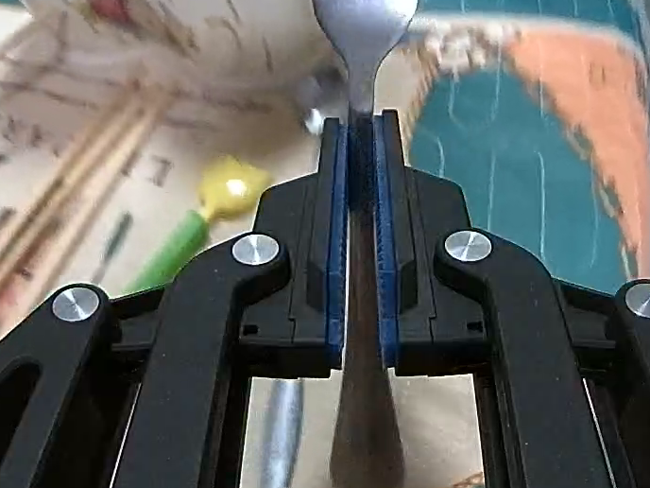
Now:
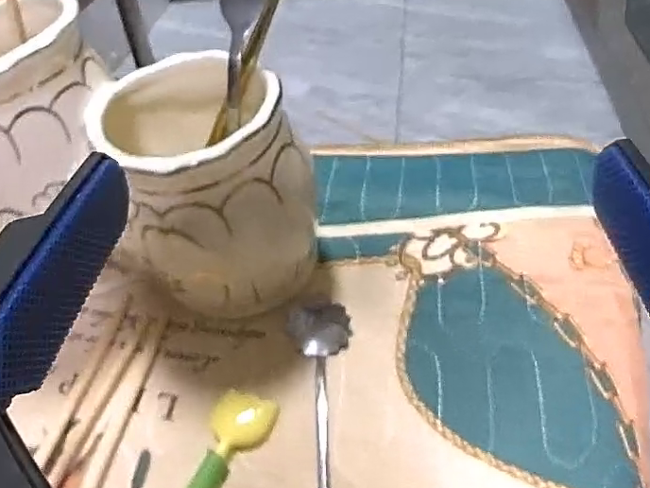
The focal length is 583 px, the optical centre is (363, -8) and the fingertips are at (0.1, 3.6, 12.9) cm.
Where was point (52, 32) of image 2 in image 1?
out of view
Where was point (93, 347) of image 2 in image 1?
[94, 113]
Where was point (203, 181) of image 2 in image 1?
out of view
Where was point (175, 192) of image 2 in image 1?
out of view
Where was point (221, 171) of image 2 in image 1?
out of view
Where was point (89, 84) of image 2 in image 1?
out of view
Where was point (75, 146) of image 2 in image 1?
out of view
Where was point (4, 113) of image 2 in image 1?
out of view
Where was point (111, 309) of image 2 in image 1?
[120, 79]
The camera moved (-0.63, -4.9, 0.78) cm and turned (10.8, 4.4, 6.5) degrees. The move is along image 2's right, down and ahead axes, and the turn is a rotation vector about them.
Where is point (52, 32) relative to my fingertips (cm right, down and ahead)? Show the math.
Match in image 1: out of view, so can't triangulate
Depth by eye ≈ 20.6 cm
Right of the camera ≈ -12.3 cm
Down from the camera ≈ 1.6 cm
Offset = (right, down, depth) − fingertips = (-12.3, 1.6, 20.6) − (0.1, 3.6, 12.9) = (-12.4, -2.0, 7.7) cm
Would the fingertips close on that exact spot? no
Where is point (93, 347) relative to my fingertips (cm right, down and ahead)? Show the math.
Match in image 1: (94, 113)
Lens distortion: too large to triangulate
Depth by eye ≈ 20.8 cm
Right of the camera ≈ -12.3 cm
Down from the camera ≈ 16.2 cm
Offset = (right, down, depth) − fingertips = (-12.3, 16.2, 20.8) − (0.1, 3.6, 12.9) = (-12.4, 12.6, 7.9) cm
Would the fingertips close on that exact spot? no
